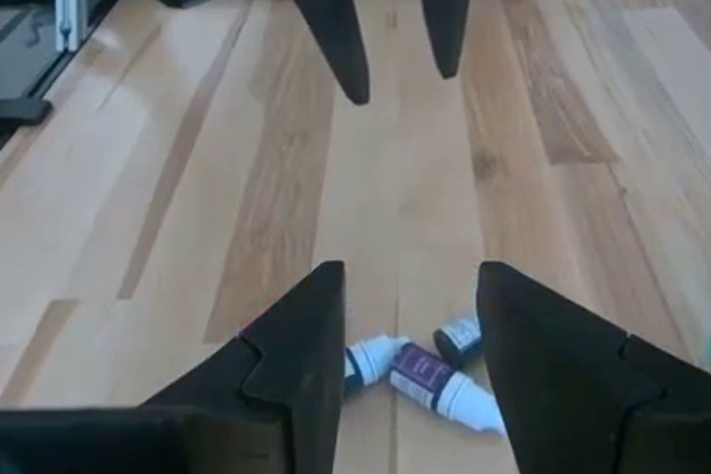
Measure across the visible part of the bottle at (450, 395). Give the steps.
Real size ≈ 1.7 cm
Opposite edges: (439, 413), (463, 375)
Size in pixels = sqrt((463 - 439)^2 + (413 - 375)^2) = 45 px
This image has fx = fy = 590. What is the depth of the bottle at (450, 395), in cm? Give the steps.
Distance from the camera = focal length * real size / size in pixels = 590 * 1.7 / 45 = 22.3 cm
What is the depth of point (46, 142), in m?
0.408
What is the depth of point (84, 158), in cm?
38.9
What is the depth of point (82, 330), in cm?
28.3
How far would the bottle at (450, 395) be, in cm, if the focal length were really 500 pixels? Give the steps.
Distance from the camera = focal length * real size / size in pixels = 500 * 1.7 / 45 = 18.9 cm
